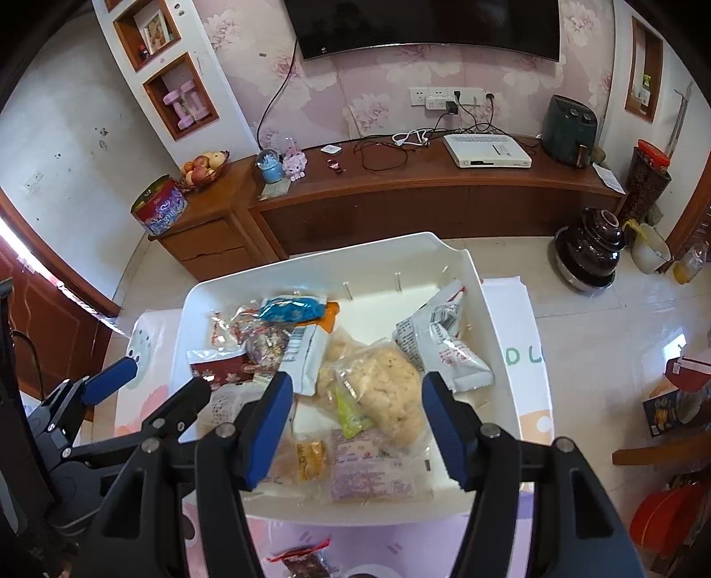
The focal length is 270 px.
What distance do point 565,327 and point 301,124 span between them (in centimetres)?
146.9

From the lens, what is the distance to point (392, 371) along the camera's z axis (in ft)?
0.74

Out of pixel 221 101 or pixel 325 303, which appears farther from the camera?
pixel 221 101

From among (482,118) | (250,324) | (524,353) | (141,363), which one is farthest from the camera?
(482,118)

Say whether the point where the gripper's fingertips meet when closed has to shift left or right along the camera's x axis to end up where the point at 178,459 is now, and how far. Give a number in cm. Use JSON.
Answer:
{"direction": "left", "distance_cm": 5.8}

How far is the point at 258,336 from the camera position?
296 millimetres

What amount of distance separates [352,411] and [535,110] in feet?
4.83

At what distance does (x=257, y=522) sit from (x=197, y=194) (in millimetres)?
1211

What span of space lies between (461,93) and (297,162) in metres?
0.80

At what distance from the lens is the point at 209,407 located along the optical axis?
272 mm

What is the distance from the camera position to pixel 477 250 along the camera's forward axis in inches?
44.56

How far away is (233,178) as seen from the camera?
0.97 metres

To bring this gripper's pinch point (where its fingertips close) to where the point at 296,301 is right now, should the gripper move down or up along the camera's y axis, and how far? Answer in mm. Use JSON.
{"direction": "up", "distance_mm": 41}

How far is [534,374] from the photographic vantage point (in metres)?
0.24

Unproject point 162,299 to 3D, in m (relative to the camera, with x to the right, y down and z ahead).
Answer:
(-1.247, -0.039, 1.424)

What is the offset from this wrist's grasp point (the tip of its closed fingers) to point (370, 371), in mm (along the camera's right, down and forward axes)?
(11, 19, 95)

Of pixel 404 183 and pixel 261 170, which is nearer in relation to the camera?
pixel 404 183

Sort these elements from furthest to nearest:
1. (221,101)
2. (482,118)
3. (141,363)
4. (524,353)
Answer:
1. (482,118)
2. (221,101)
3. (141,363)
4. (524,353)

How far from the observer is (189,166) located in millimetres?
919

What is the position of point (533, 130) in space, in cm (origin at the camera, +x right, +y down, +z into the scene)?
(88.5, -88.0, 92.8)

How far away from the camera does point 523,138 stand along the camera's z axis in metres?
0.96

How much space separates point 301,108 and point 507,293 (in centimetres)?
118.7

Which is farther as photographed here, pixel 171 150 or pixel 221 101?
pixel 171 150

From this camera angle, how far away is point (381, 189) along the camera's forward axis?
0.94 meters

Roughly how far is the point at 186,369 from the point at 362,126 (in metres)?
1.23

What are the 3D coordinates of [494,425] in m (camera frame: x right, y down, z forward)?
(0.046, 0.039, 0.076)

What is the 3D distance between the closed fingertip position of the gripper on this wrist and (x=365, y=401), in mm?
95
